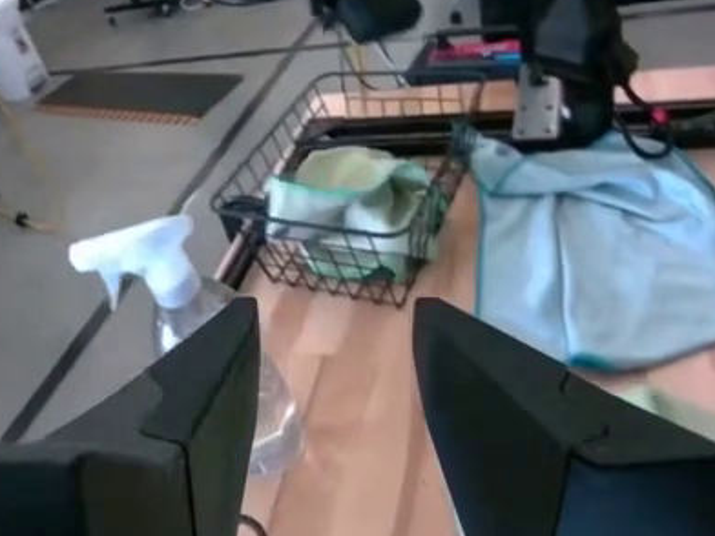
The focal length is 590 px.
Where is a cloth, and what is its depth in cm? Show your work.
Pixel: (358, 188)
Edge pixels: (269, 209), (417, 214)
Apparent size = sqrt((417 - 269)^2 + (214 - 209)^2) = 148 px
Physical size: about 15.8 cm
Distance from the camera = focal length * physical size / apparent size = 590 * 15.8 / 148 = 63.0 cm
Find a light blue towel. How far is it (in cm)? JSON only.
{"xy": [626, 276], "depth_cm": 54.9}
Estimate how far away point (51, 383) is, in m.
1.860
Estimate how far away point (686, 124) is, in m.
0.657
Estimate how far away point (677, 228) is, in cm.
56.8
